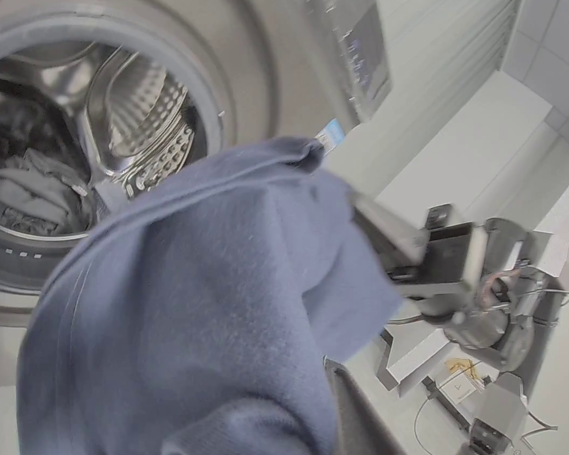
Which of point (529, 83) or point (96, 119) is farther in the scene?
point (529, 83)

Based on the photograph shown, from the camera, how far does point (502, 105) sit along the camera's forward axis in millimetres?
2271

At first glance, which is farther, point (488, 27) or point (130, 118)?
point (488, 27)

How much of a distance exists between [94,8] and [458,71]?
246.5cm

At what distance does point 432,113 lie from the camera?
2.038 meters

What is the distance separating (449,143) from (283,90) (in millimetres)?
2783

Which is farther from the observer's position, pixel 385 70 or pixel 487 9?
pixel 487 9

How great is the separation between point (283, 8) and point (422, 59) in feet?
5.248

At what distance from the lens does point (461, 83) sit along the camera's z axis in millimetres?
2004

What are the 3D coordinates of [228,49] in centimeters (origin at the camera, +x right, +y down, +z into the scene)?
(-5.6, -16.8, 23.6)

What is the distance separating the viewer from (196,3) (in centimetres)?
18.6

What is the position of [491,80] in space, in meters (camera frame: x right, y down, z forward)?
(2.239, -1.609, 2.319)

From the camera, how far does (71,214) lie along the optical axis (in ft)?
1.241

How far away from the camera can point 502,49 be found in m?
2.037

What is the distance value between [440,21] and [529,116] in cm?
198.9

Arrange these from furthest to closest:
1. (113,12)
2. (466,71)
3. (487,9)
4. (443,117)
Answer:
(443,117), (466,71), (487,9), (113,12)

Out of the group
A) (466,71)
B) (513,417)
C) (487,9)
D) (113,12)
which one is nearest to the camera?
(113,12)

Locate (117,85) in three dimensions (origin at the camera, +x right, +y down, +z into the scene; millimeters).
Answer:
(-307, -252, 431)

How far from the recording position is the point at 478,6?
1.238 meters

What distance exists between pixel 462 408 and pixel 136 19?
3121 mm

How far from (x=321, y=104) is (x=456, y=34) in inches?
70.92

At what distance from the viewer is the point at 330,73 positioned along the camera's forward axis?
315mm

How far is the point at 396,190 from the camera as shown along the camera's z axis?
8.474ft
